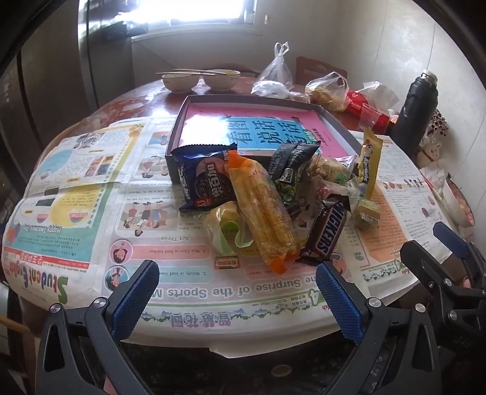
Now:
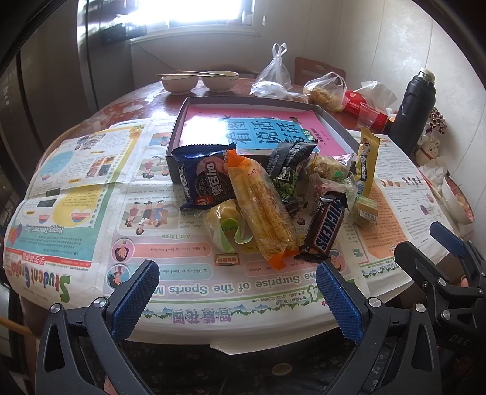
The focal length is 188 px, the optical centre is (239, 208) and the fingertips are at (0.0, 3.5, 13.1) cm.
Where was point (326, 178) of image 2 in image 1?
[328, 180]
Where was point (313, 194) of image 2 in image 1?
[315, 196]
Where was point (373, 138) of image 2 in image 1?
[376, 139]
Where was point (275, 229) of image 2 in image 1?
[277, 233]
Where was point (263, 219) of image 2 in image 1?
[264, 222]
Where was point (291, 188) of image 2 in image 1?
[293, 190]
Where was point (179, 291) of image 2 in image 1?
[177, 294]
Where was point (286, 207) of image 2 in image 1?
[288, 209]
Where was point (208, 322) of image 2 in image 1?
[207, 326]
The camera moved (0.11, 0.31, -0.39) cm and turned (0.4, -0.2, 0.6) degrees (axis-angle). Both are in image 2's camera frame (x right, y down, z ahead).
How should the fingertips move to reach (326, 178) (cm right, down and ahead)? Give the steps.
Match in image 1: (328, 180)
Lens distortion: small
Without the rotation = (328, 180) rotated by (-0.4, 0.2, -0.6) degrees = (328, 180)
Disparity in x = 328 - 326 = 2 px, too small to triangulate
Depth ≈ 19.4 cm
Right of the camera ≈ 9.9 cm
Down from the camera ≈ -3.3 cm
Offset = (right, down, depth) - fingertips = (9.9, -3.3, 19.4) - (0.0, 3.5, 13.1) = (9.9, -6.8, 6.3) cm
Between the fingers? no
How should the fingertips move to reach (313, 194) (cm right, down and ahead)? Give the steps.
Match in image 1: (315, 196)
Lens distortion: small
Without the rotation = (315, 196) rotated by (-0.4, 0.2, -0.6) degrees = (316, 197)
Disparity in x = 316 - 313 = 3 px, too small to triangulate
Depth ≈ 18.9 cm
Right of the camera ≈ 7.9 cm
Down from the camera ≈ -1.4 cm
Offset = (right, down, depth) - fingertips = (7.9, -1.4, 18.9) - (0.0, 3.5, 13.1) = (7.9, -4.9, 5.8) cm
Between the fingers? no
